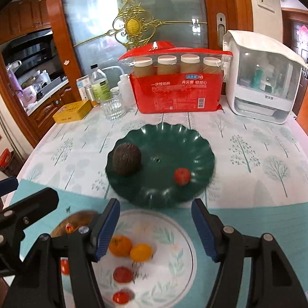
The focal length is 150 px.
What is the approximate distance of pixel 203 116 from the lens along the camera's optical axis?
0.45m

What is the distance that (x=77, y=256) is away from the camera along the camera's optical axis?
50 mm

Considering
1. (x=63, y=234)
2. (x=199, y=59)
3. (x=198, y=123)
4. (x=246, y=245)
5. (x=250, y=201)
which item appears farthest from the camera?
(x=198, y=123)

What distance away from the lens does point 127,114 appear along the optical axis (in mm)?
517

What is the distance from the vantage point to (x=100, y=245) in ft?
0.22

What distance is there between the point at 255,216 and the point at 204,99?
1.201 feet

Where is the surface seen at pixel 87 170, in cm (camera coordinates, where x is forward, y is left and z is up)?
(35.3, 17.6, -4.1)

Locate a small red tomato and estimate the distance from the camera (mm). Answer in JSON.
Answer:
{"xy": [182, 176], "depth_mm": 268}

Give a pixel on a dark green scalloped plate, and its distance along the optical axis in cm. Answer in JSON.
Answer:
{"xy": [178, 142], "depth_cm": 36.2}

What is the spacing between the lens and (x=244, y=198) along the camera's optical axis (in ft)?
0.80

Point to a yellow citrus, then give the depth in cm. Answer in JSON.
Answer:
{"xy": [141, 252], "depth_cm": 18.5}

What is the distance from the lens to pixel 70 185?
32.4 cm

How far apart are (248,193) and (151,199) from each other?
20.3 cm

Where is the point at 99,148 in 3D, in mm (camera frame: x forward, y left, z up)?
(405, 160, 19)

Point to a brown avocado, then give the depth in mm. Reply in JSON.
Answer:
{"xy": [127, 159], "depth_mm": 291}

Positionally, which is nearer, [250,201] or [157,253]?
[157,253]

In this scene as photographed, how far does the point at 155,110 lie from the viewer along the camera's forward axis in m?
0.48

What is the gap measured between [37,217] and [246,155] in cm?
40.4

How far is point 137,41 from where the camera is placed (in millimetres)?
470

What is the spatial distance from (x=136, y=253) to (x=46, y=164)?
0.42 metres

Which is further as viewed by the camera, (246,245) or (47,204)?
(47,204)
